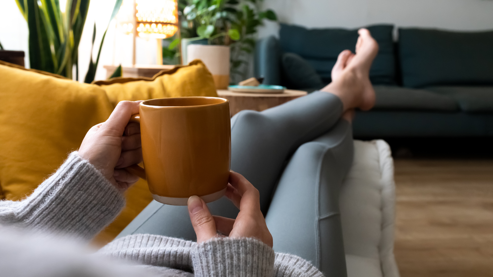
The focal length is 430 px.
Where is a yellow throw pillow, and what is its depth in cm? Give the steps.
Position in the image: (162, 84)
Endpoints: (93, 83), (213, 79)
Apparent size = √((213 − 93)² + (83 − 79)²) = 120 px
Real size ≈ 27.8 cm
Depth = focal length × real size ÷ apparent size = 430 × 27.8 ÷ 120 = 99.6 cm
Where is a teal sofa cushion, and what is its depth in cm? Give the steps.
Position in the image: (335, 43)
Endpoints: (279, 39), (394, 58)
Apparent size = √((394 − 279)² + (58 − 39)²) = 117 px
Real size ≈ 77.3 cm
Depth = focal length × real size ÷ apparent size = 430 × 77.3 ÷ 117 = 284.1 cm
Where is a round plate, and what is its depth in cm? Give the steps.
Position in the image: (257, 88)
Endpoints: (228, 88), (285, 88)
Apparent size = 285 − 228 = 57 px
Real size ≈ 19.9 cm
Depth = focal length × real size ÷ apparent size = 430 × 19.9 ÷ 57 = 150.1 cm
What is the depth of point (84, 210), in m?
0.673
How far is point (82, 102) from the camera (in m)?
0.884
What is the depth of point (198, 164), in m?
0.628
